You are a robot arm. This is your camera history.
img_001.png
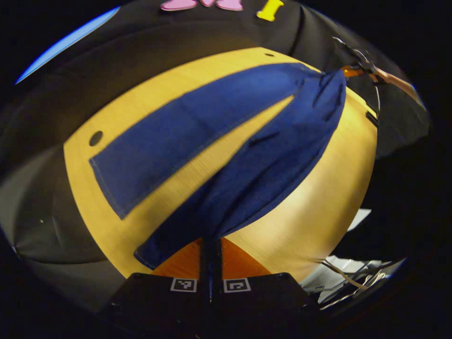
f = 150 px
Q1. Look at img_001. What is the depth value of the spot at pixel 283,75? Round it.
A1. approximately 16 inches

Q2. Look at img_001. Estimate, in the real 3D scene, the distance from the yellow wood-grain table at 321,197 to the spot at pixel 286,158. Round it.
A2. approximately 5 inches

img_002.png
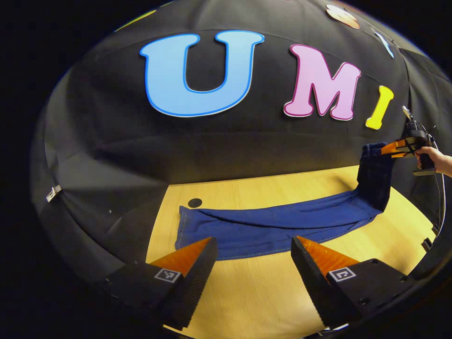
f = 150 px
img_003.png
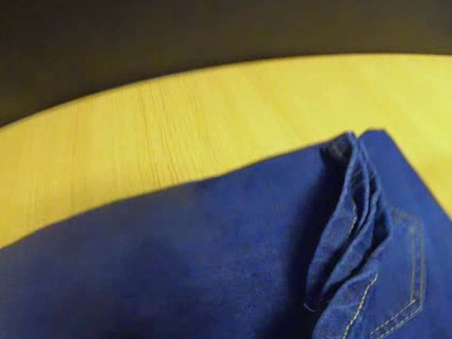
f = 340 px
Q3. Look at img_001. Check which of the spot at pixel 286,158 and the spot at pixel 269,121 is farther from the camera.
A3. the spot at pixel 269,121

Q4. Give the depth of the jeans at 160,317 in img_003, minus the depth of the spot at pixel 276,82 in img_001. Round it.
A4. -8 inches

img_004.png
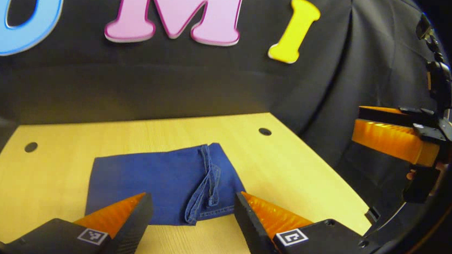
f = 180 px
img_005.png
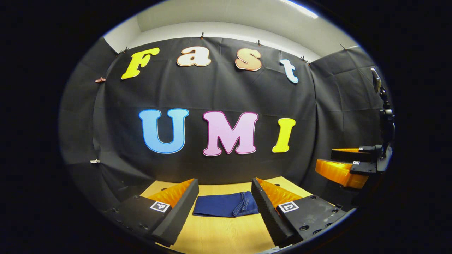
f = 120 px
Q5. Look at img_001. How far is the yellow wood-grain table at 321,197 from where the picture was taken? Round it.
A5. approximately 10 inches

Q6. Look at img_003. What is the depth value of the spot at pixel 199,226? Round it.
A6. approximately 9 inches

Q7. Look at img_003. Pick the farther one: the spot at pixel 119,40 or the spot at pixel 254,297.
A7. the spot at pixel 119,40

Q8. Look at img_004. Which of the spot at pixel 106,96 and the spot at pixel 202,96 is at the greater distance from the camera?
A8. the spot at pixel 202,96

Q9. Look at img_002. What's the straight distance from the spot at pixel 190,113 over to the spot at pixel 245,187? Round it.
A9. approximately 15 inches

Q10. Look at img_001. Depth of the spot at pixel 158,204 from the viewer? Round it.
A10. approximately 9 inches

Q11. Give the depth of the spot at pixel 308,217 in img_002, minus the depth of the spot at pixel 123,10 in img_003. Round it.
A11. 6 inches

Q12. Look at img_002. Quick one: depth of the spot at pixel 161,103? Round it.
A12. approximately 15 inches

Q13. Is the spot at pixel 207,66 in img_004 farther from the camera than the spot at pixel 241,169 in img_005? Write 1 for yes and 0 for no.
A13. 0

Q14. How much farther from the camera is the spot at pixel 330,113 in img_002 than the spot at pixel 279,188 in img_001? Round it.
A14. 7 inches

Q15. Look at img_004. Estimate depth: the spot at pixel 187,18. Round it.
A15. approximately 13 inches

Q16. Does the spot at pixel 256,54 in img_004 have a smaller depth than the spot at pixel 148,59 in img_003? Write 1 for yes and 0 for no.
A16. 0

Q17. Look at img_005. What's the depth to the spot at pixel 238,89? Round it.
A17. approximately 25 inches

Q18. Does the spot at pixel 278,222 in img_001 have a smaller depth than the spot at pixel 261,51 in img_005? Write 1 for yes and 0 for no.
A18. 1

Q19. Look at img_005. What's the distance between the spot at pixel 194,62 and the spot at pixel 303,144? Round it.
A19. approximately 42 inches

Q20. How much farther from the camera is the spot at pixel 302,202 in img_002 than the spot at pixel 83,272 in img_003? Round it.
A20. 11 inches

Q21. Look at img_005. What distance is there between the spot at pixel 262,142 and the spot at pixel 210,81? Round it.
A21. approximately 22 inches

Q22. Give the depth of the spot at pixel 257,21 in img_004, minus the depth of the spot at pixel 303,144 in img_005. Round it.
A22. -16 inches

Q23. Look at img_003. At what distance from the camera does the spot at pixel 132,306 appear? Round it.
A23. approximately 8 inches

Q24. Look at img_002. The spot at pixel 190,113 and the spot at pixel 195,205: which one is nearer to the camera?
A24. the spot at pixel 190,113

